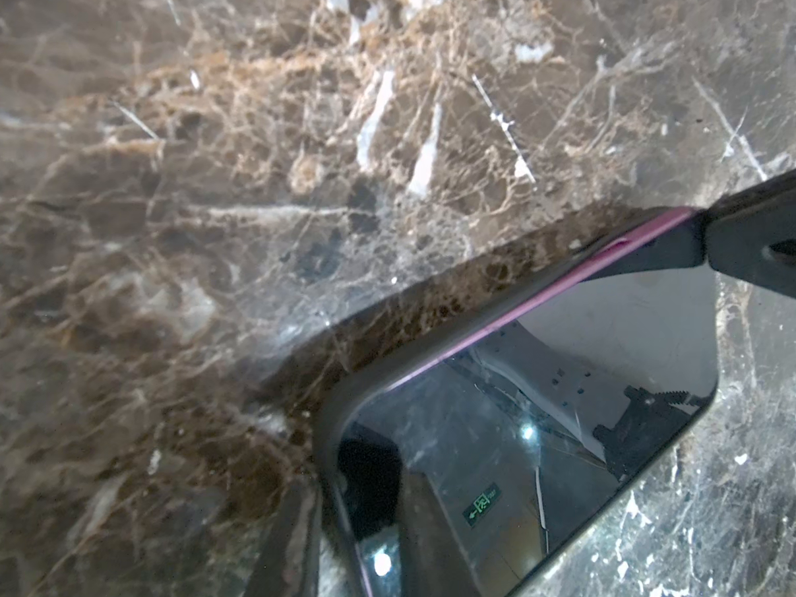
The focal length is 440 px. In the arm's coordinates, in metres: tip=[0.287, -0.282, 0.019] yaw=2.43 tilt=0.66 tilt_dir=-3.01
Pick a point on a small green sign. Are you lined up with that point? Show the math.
Small green sign: pixel (476, 510)
Going straight down, the gripper lands at: (354, 504)
Error right in the image ≈ 0.034 m
Error up in the image ≈ -0.010 m
Image right, in the arm's axes = (cos(yaw), sin(yaw)) = (cos(2.43), sin(2.43)) = (-0.757, 0.653)
Image up, in the arm's axes = (-sin(yaw), cos(yaw)) = (-0.653, -0.757)
Move = error right * image right + error up * image up = 0.034 * (-0.757, 0.653) + (-0.010) * (-0.653, -0.757) = (-0.019, 0.030) m
New position = tip + move = (0.287, -0.282) + (-0.019, 0.030) = (0.268, -0.252) m
Distance to move = sqrt((-0.019)^2 + 0.030^2) = 0.036 m
Lined up (within 0.02 m)? 0.036 >= 0.02, so no
